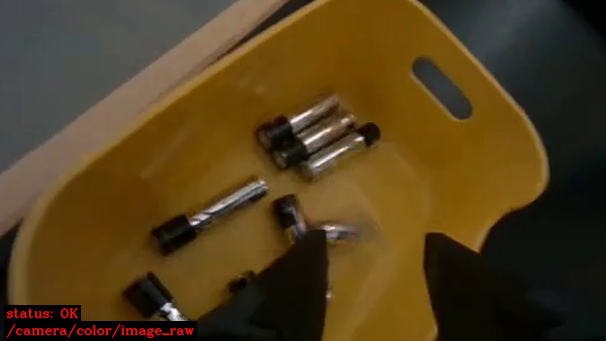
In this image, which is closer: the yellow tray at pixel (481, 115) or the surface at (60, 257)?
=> Of the yellow tray at pixel (481, 115) and the surface at (60, 257), nearest the camera position is the surface at (60, 257).
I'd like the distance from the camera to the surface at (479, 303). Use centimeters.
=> The surface at (479, 303) is at a depth of 6.9 centimetres.
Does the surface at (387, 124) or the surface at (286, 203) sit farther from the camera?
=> Checking the surface at (387, 124) against the surface at (286, 203), the farther from the camera turns out to be the surface at (387, 124).
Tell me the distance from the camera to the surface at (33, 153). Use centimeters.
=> The surface at (33, 153) has a depth from the camera of 14.3 centimetres.
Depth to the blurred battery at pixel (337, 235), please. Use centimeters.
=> The camera is separated from the blurred battery at pixel (337, 235) by 16.4 centimetres.
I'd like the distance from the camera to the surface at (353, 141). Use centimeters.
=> The surface at (353, 141) sits 17.7 centimetres from the camera.
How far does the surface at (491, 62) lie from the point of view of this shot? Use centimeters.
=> Looking through the camera, the surface at (491, 62) is about 25.3 centimetres away.
